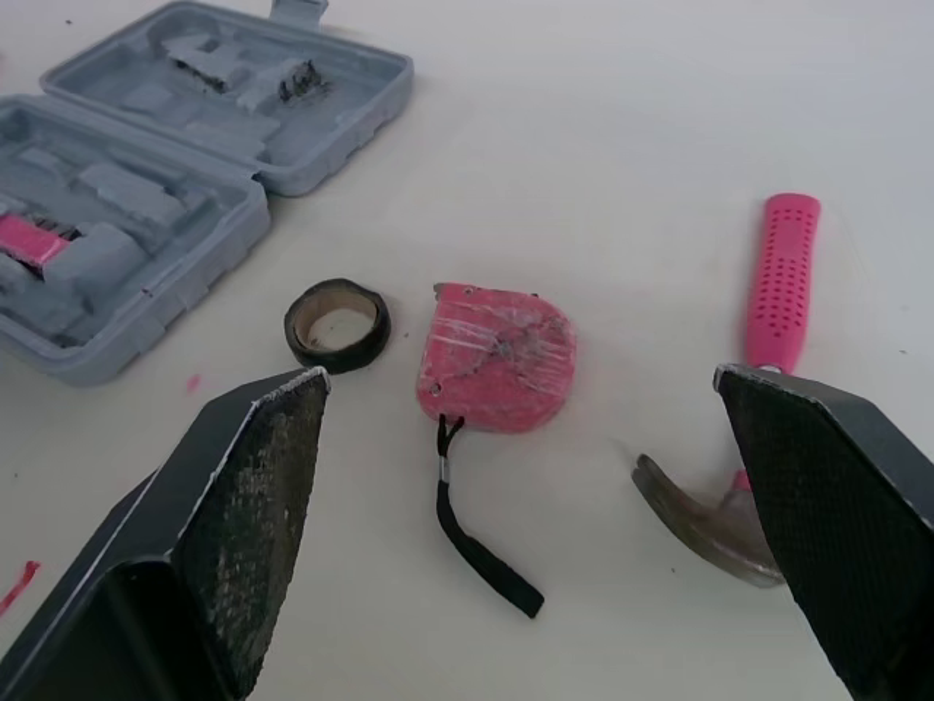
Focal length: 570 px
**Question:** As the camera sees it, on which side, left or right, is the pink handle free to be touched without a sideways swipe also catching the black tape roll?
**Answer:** Right.

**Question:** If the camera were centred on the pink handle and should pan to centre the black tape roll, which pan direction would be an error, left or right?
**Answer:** Right.

